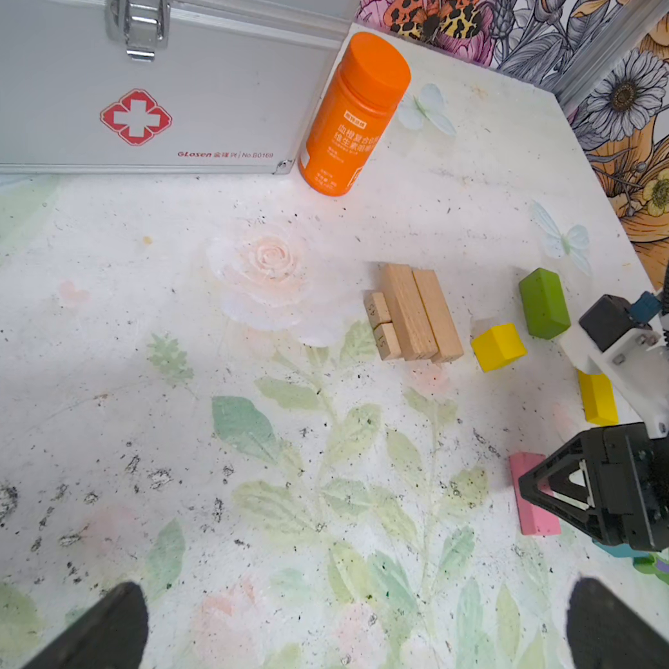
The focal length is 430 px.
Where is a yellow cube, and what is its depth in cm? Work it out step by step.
Pixel: (497, 347)
Endpoints: (477, 357), (519, 336)
Size in pixels = √((519 - 477)² + (357 - 336)²) = 47 px
True size ≈ 4.0 cm
Distance from the camera = focal length × true size / size in pixels = 430 × 4.0 / 47 = 36.6 cm
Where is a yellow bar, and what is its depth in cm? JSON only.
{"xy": [597, 396], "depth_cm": 43.7}
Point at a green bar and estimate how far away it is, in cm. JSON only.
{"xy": [544, 303], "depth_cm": 43.8}
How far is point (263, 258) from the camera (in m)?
0.335
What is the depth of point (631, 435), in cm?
25.4
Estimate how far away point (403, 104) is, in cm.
50.6
